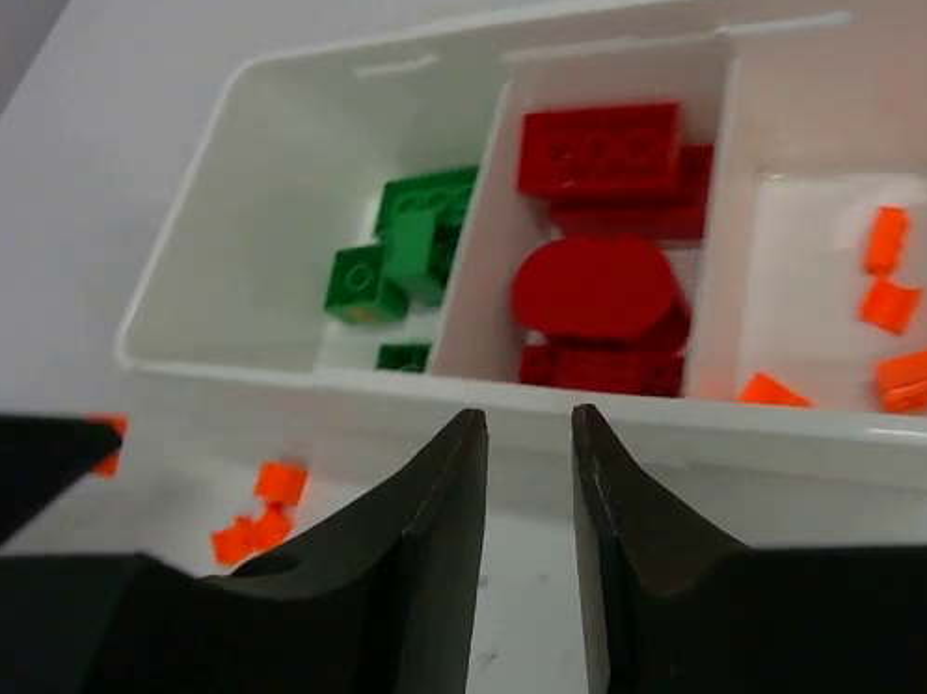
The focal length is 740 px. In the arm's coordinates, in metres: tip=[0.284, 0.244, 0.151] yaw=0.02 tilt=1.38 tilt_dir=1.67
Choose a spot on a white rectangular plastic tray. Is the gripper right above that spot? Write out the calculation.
White rectangular plastic tray: at (851, 88)
Where the gripper would land: (681, 545)
Error right in the picture ≈ 0.084 m
Error up in the picture ≈ 0.132 m
Picture right, in the arm's axes = (cos(yaw), sin(yaw)) = (cos(0.02), sin(0.02)) = (1.000, 0.020)
Picture up, in the arm's axes = (-sin(yaw), cos(yaw)) = (-0.020, 1.000)
Move = error right · picture right + error up · picture up = 0.084 · (1.000, 0.020) + 0.132 · (-0.020, 1.000) = (0.081, 0.134) m
New position = tip + move = (0.284, 0.244) + (0.081, 0.134) = (0.365, 0.378) m
Distance to move = √(0.081² + 0.134²) = 0.157 m
Lined up (within 0.02 m)? 0.157 ≥ 0.02, so no
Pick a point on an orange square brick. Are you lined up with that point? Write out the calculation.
Orange square brick: at (280, 480)
Where the gripper would land: (681, 545)
Error right in the picture ≈ -0.169 m
Error up in the picture ≈ 0.039 m
Picture right, in the arm's axes = (cos(yaw), sin(yaw)) = (cos(0.02), sin(0.02)) = (1.000, 0.020)
Picture up, in the arm's axes = (-sin(yaw), cos(yaw)) = (-0.020, 1.000)
Move = error right · picture right + error up · picture up = -0.169 · (1.000, 0.020) + 0.039 · (-0.020, 1.000) = (-0.170, 0.036) m
New position = tip + move = (0.284, 0.244) + (-0.170, 0.036) = (0.114, 0.280) m
Distance to move = √((-0.170)² + 0.036²) = 0.174 m
Lined up (within 0.02 m)? 0.174 ≥ 0.02, so no
